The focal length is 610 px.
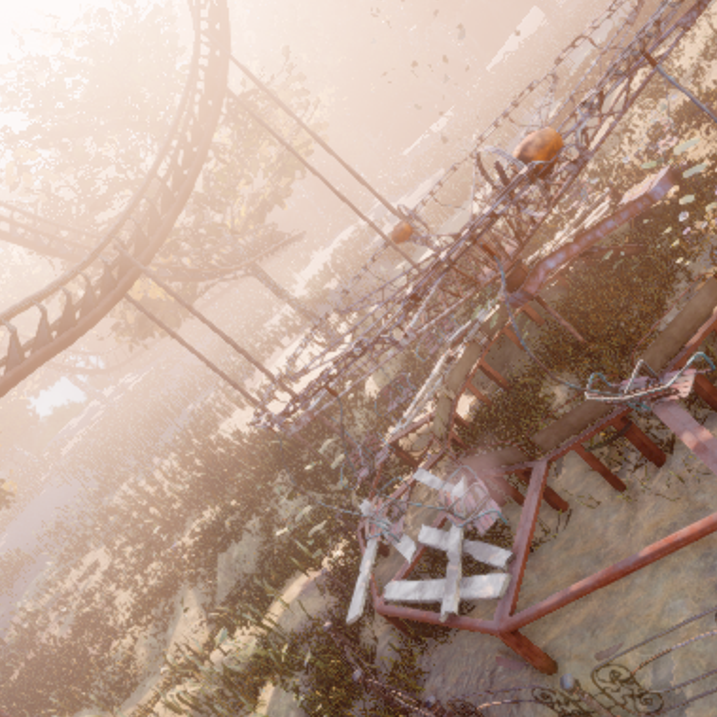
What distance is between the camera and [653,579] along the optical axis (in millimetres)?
6838

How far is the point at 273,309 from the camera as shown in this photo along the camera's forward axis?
57.0m

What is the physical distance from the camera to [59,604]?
32.8 metres

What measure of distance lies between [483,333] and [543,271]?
3.67 metres

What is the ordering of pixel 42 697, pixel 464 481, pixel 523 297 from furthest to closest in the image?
pixel 42 697 → pixel 523 297 → pixel 464 481

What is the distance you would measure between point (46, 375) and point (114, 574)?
55338mm

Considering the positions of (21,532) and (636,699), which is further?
(21,532)

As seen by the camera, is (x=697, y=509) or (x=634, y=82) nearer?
(x=697, y=509)

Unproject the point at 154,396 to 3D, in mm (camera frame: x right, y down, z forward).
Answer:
(-19580, 3695, 59010)

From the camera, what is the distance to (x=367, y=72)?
220 feet

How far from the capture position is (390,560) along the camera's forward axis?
491 inches

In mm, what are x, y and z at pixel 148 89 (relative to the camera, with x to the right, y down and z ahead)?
(-10055, -12928, 29716)

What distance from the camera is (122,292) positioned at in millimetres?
17501

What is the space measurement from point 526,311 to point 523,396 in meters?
2.72

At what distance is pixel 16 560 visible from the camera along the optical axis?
1760 inches

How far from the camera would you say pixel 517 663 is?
767 cm

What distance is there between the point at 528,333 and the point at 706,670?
895cm

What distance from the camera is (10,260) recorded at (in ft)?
229

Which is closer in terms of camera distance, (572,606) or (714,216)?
(572,606)

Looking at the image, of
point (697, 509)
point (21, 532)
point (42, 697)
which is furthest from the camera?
point (21, 532)

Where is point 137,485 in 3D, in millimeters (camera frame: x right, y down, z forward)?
(-13729, 7939, 38124)

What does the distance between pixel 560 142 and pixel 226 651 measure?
1610 centimetres

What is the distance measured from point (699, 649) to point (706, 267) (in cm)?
672
